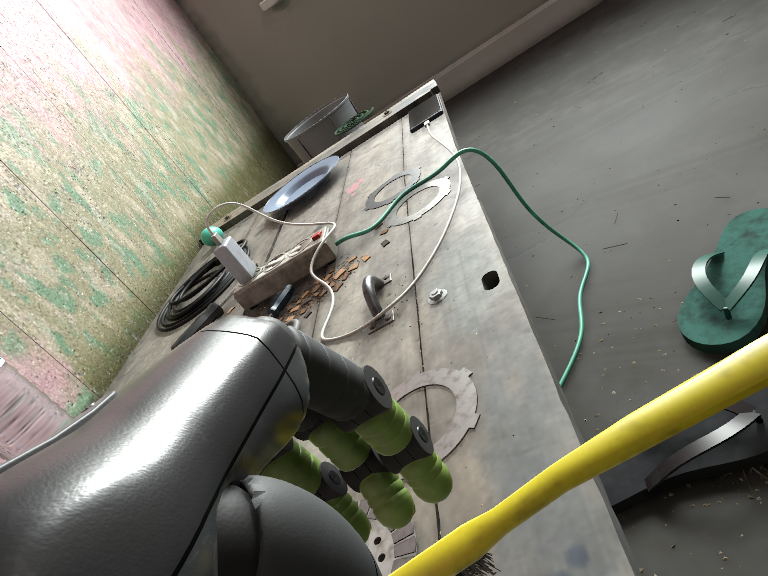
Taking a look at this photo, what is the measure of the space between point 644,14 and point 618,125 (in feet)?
2.181

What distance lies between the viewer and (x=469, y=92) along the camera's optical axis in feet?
6.653

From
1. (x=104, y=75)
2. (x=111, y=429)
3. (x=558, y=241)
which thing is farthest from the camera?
(x=104, y=75)

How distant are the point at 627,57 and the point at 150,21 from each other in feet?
4.487

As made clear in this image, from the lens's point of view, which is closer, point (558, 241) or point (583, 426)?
point (583, 426)

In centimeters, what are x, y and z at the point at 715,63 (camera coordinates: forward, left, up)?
(112.3, -65.3, 44.2)

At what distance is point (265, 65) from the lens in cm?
208.3

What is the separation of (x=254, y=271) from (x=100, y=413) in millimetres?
719

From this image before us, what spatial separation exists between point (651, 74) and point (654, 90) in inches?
3.77

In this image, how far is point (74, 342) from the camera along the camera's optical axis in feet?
2.974

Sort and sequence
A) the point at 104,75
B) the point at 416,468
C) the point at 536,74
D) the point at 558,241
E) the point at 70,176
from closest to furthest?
the point at 416,468 → the point at 558,241 → the point at 70,176 → the point at 104,75 → the point at 536,74

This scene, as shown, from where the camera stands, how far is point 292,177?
129.9 centimetres

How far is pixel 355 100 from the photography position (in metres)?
2.140

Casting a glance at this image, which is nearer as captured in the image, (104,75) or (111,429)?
(111,429)

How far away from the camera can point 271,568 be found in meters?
0.089

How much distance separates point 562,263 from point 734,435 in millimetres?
446

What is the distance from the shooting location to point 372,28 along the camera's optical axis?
6.610ft

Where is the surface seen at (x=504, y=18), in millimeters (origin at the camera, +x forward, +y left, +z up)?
(1992, -421, 941)

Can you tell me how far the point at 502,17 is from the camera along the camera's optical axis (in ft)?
6.531

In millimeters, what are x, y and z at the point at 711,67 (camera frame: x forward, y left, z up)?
(1120, -643, 433)

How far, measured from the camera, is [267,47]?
205.2cm

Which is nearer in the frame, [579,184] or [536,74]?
[579,184]
